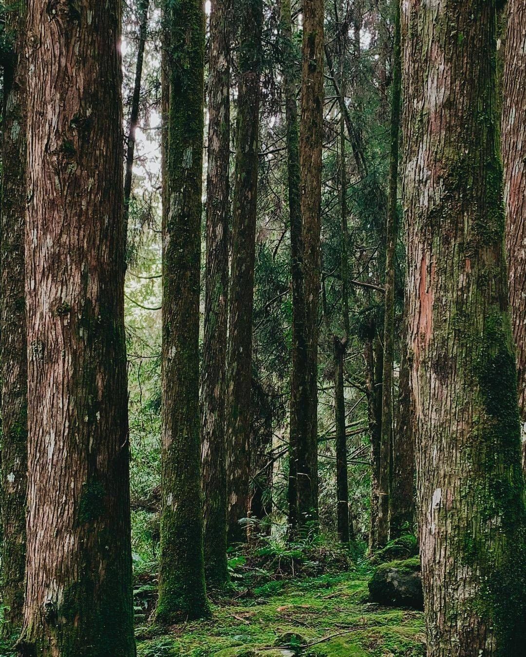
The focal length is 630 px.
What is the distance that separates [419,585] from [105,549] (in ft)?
12.0

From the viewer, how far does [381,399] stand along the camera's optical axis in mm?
15375

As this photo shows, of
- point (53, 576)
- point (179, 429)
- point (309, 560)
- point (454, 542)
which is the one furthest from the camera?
point (309, 560)

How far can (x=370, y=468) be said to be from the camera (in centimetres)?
1788

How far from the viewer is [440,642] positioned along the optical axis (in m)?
3.23

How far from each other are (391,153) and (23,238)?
20.4ft

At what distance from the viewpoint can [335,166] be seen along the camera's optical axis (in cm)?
1703

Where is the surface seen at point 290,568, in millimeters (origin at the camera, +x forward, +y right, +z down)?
(9555, 407, 3608)

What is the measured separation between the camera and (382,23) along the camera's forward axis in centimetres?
1459

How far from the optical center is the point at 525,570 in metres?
3.14

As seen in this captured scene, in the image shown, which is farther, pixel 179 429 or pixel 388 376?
pixel 388 376

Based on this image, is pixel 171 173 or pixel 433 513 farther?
pixel 171 173

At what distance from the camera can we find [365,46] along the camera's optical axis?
17.7m

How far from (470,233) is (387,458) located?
7949mm

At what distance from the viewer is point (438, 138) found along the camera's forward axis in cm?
348

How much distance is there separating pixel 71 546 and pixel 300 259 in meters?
7.25

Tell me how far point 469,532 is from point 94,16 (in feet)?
12.9

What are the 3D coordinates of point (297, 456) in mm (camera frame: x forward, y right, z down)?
(10352, 568, 2081)

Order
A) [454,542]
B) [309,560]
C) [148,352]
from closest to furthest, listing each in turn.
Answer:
1. [454,542]
2. [309,560]
3. [148,352]

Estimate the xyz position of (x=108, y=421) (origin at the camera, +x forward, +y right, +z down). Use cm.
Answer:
(414, -101, 61)

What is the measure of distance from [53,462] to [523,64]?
5079 mm

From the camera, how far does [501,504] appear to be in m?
3.17

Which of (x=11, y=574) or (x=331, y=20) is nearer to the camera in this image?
(x=11, y=574)
